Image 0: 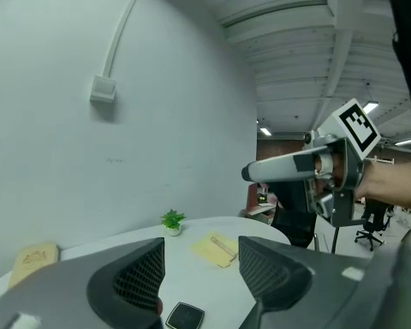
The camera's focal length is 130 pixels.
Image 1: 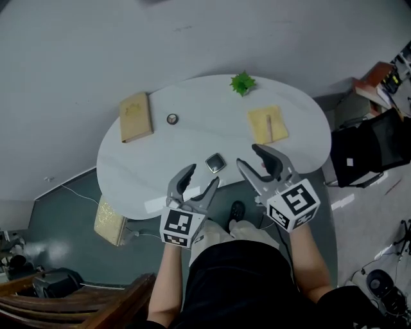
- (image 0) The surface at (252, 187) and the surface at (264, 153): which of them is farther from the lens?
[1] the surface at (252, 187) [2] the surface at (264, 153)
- 2
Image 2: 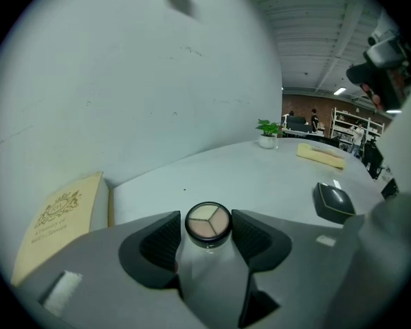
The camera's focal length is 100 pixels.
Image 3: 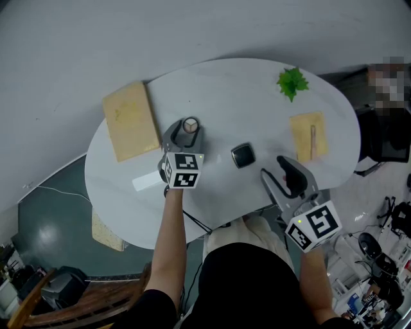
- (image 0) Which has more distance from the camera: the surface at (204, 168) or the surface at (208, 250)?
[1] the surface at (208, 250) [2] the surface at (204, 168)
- 2
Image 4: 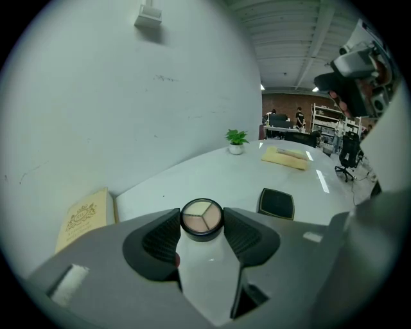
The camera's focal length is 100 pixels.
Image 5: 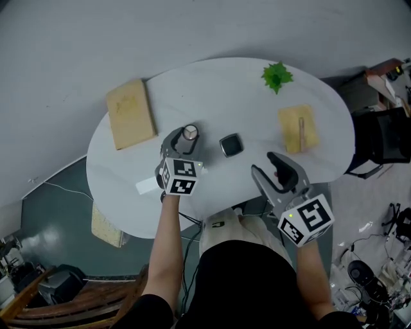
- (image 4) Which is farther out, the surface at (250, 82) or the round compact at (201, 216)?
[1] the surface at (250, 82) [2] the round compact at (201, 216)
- 1
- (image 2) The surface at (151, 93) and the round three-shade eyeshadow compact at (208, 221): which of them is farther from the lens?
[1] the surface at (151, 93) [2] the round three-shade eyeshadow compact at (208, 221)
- 1
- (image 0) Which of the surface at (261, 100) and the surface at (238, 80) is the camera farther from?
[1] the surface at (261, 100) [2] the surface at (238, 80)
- 1
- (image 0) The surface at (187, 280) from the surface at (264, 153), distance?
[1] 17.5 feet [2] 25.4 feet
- 1
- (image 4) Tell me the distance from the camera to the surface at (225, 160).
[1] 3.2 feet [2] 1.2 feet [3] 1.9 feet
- 2
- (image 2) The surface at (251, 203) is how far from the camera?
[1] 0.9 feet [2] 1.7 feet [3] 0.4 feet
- 3
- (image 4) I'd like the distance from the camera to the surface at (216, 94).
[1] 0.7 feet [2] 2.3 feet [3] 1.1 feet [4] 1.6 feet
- 4
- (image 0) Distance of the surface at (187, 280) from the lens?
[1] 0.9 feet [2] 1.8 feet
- 1
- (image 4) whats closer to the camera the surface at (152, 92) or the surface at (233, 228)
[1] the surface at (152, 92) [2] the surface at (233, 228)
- 2
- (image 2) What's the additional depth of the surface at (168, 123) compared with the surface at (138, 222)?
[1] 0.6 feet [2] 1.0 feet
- 1
